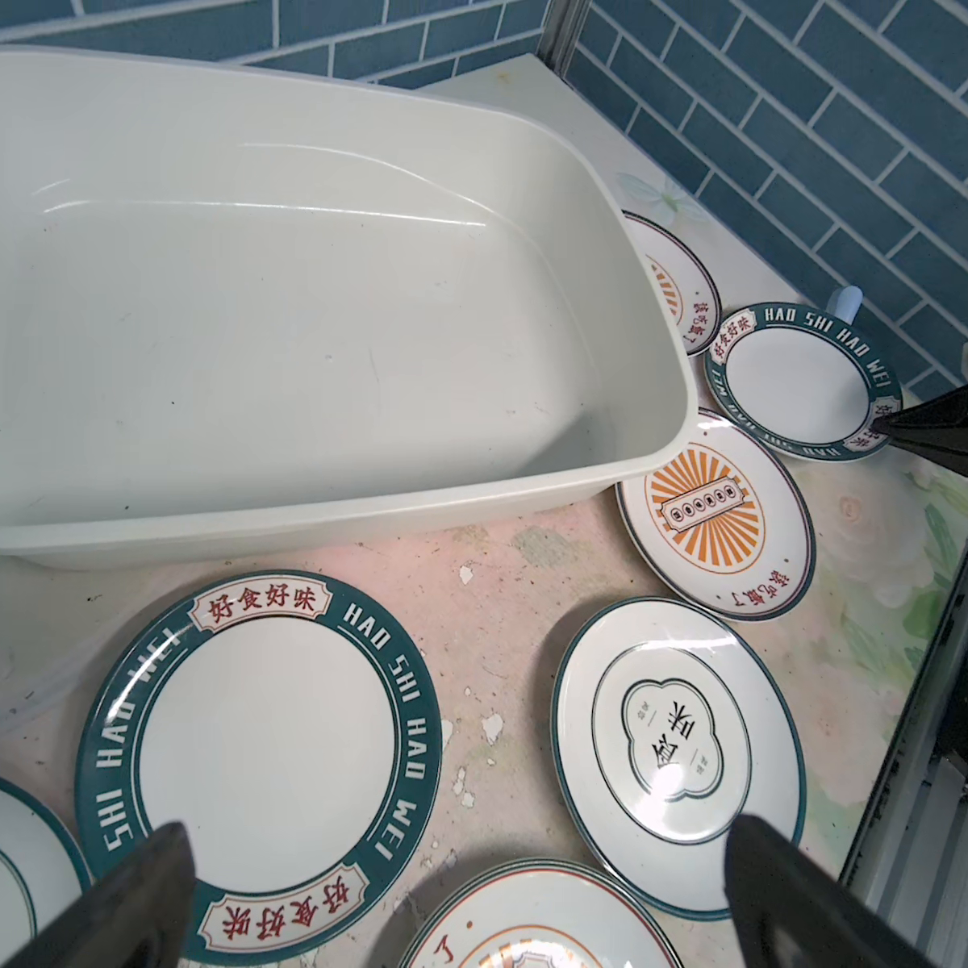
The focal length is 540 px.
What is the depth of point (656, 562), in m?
0.404
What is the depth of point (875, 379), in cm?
53.9
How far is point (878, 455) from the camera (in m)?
0.545
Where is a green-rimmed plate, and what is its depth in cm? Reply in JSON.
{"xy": [264, 717], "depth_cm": 30.2}
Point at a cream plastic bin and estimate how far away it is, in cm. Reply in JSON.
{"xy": [215, 314], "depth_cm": 38.8}
